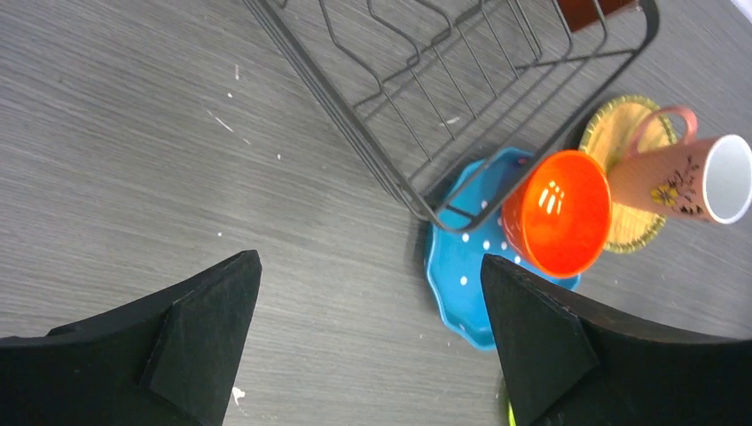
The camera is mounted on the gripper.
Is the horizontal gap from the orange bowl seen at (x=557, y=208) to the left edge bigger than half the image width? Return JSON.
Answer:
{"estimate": "yes"}
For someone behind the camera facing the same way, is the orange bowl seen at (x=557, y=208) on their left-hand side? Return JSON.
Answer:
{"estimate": "no"}
